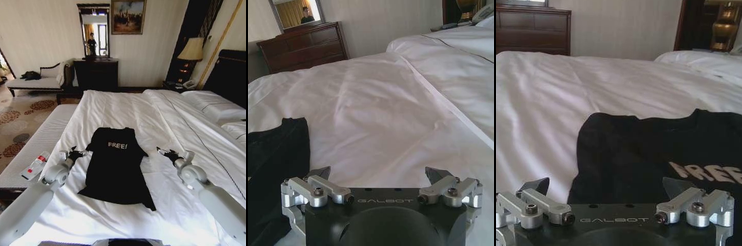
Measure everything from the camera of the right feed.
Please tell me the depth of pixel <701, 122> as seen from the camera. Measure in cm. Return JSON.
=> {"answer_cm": 61.9}
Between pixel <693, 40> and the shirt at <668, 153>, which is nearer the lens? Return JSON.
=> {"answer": "shirt at <668, 153>"}
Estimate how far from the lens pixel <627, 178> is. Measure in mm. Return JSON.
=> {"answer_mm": 383}
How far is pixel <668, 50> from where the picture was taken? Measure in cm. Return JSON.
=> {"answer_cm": 368.2}
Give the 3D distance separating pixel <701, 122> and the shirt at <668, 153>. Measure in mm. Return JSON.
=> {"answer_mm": 175}
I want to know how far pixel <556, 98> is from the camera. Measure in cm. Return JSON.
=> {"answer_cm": 71.5}
